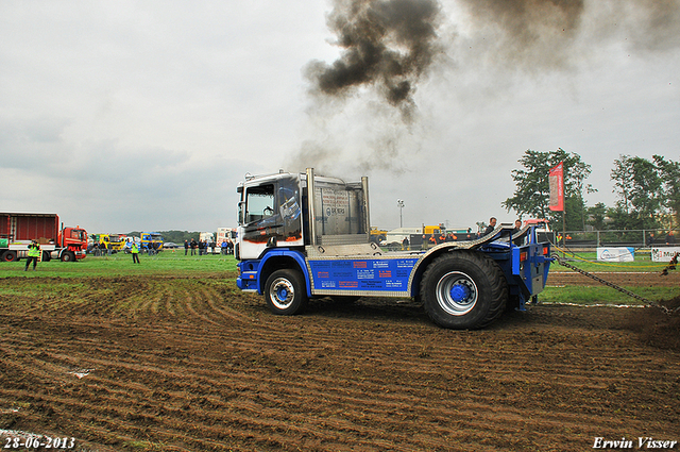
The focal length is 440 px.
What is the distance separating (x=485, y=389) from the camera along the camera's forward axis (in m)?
4.26

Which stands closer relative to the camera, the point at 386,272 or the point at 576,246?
the point at 386,272

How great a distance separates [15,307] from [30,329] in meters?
3.29

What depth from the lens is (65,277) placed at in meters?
18.7

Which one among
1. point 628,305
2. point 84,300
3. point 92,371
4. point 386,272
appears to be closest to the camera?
point 92,371

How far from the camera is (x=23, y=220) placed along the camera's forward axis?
31.5 m

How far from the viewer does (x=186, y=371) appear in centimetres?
502

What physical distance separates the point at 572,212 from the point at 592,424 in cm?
5701

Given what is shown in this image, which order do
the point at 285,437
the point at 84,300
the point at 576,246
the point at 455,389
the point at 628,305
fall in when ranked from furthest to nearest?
the point at 576,246 > the point at 84,300 > the point at 628,305 > the point at 455,389 > the point at 285,437

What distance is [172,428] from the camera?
3568mm

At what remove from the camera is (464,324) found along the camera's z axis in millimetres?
6891

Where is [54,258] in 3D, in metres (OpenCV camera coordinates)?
(-22.10, 2.55, 33.84)

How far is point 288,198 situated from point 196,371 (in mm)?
4682

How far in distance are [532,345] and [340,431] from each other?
3573 mm

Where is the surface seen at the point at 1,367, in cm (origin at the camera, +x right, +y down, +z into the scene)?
(-406, 170, 524)

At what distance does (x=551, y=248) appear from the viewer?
8352 millimetres

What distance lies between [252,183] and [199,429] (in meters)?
6.76

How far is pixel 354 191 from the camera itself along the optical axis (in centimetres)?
1017

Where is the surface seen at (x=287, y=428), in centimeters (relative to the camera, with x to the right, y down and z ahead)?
(-42, 163, 353)

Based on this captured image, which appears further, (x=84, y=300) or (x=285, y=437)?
(x=84, y=300)

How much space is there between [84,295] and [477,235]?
10.8 metres

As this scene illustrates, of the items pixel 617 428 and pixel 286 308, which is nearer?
pixel 617 428

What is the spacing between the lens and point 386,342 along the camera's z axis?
6340mm
